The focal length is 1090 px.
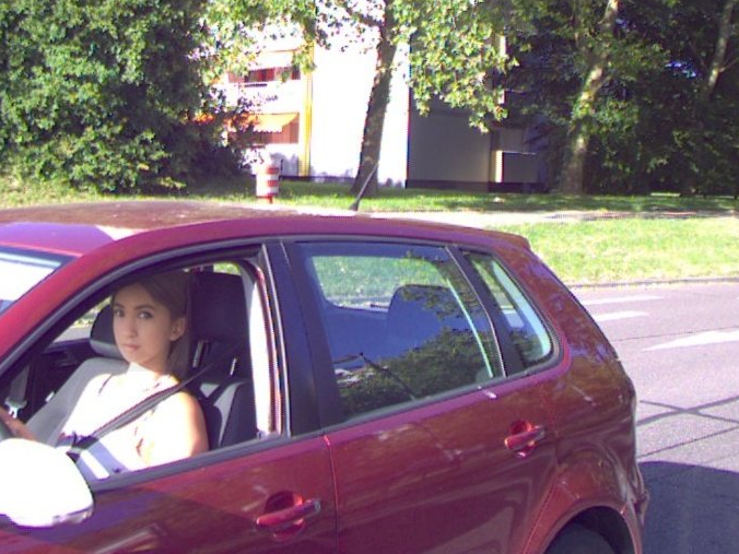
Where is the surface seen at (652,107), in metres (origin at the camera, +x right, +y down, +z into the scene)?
(9.72, -5.85, 40.33)

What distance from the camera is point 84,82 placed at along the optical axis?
2088cm

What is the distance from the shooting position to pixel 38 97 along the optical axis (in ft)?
67.4

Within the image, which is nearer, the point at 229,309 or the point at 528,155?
the point at 229,309

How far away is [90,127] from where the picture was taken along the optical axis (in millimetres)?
21340

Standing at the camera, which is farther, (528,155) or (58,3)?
(528,155)

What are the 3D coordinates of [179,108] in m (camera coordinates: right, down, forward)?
(-4.19, -3.55, 23.37)

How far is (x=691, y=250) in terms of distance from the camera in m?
20.4

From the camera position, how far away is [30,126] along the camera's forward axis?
70.0 ft

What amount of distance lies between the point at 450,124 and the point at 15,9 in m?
28.9

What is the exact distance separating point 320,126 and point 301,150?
137 cm

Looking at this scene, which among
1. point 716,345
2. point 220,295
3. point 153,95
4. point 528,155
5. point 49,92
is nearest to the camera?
point 220,295

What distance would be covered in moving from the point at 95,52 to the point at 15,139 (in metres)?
2.49

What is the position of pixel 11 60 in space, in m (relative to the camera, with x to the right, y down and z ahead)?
(-7.30, -4.24, 21.06)

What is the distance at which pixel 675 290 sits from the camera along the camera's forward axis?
16656mm

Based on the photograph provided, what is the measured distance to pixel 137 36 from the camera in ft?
72.0

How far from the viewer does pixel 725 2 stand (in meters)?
44.3

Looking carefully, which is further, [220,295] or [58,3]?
[58,3]

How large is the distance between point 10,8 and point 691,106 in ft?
91.2

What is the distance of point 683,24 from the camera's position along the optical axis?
42338mm

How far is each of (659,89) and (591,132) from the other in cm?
710

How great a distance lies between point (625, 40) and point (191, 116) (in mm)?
22315

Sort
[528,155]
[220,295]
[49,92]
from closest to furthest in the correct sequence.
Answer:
[220,295], [49,92], [528,155]
